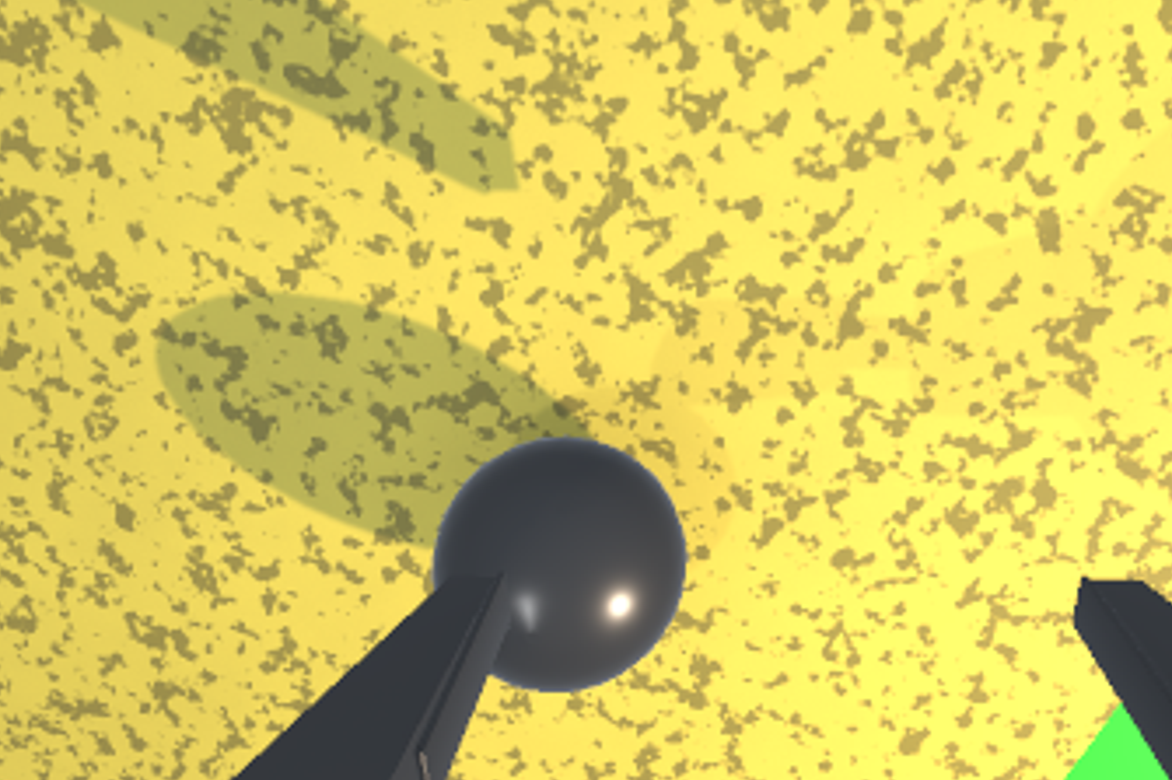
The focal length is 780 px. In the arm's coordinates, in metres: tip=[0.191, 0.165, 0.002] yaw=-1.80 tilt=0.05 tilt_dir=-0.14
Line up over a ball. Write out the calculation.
Ball: pixel (568, 557)
Spot straight below the gripper: (768, 424)
Error right in the image: about -0.041 m
Error up in the image: about -0.008 m
Image right, in the arm's axes = (cos(yaw), sin(yaw)) = (cos(-1.80), sin(-1.80)) = (-0.227, -0.974)
Image up, in the arm's axes = (-sin(yaw), cos(yaw)) = (0.974, -0.227)
Move = error right * image right + error up * image up = -0.041 * (-0.227, -0.974) + (-0.008) * (0.974, -0.227) = (0.002, 0.042) m
New position = tip + move = (0.191, 0.165) + (0.002, 0.042) = (0.193, 0.207) m
Distance to move = sqrt(0.002^2 + 0.042^2) = 0.042 m
Already lined up (within 0.02 m)? 0.042 >= 0.02, so no
